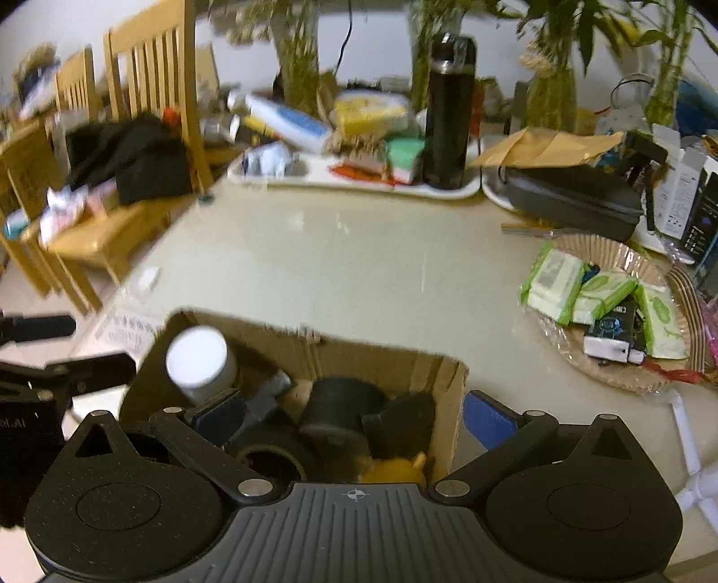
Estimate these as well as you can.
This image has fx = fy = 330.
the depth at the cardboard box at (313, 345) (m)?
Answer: ~0.24 m
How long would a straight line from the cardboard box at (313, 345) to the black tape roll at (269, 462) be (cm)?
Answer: ~9 cm
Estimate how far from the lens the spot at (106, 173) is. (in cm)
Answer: ~58 cm
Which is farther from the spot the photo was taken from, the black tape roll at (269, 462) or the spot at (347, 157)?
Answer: The spot at (347, 157)
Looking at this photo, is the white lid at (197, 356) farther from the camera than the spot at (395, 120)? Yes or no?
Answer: No
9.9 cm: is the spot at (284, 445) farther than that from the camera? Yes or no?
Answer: Yes
